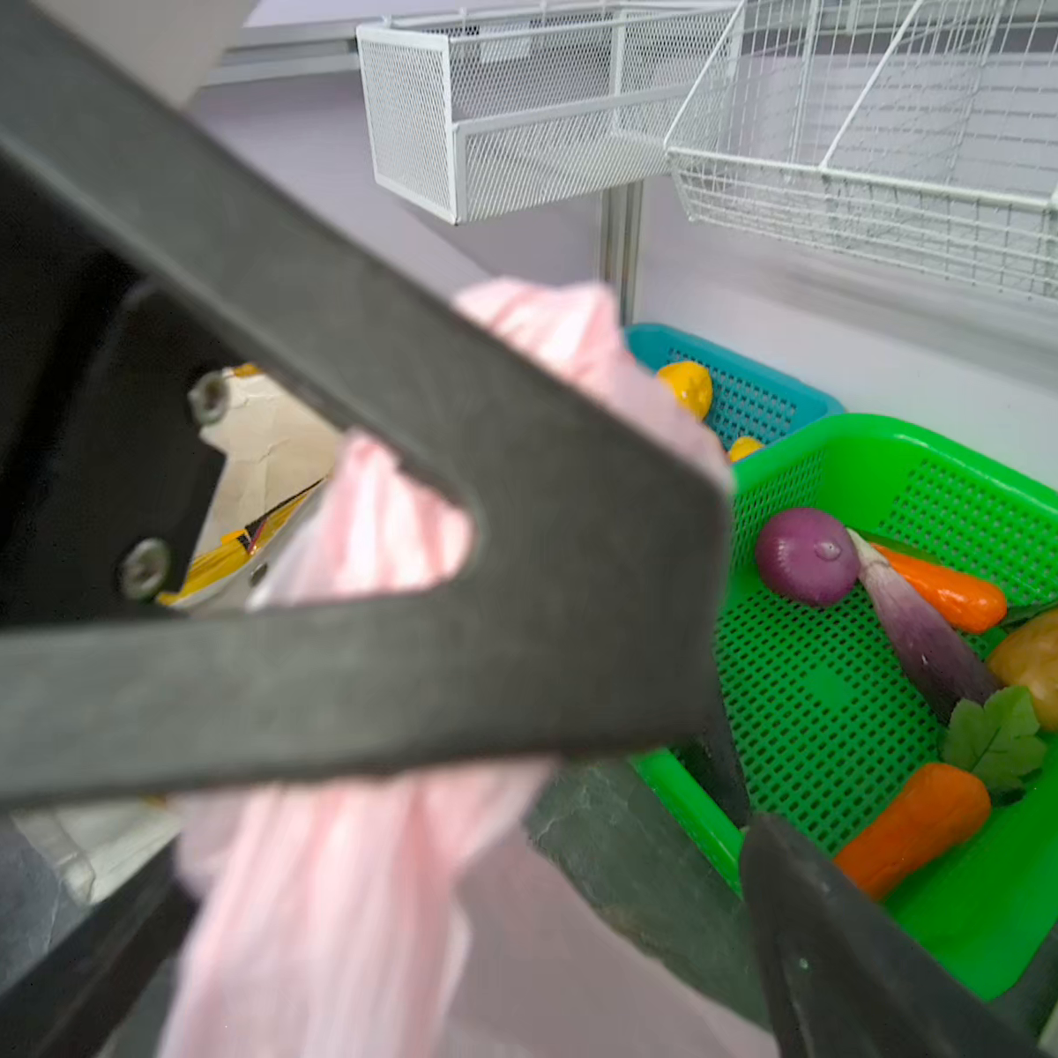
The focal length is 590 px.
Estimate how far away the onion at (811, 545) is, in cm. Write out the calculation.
Physical size ~ 6.7 cm
Edges: (794, 600), (823, 512)
Size in pixels = sqrt((823 - 794)**2 + (600 - 512)**2) = 93 px
Depth = focal length * physical size / size in pixels = 590 * 6.7 / 93 = 42.5 cm
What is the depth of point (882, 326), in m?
0.49
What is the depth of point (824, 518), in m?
0.46
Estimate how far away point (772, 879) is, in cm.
8.3
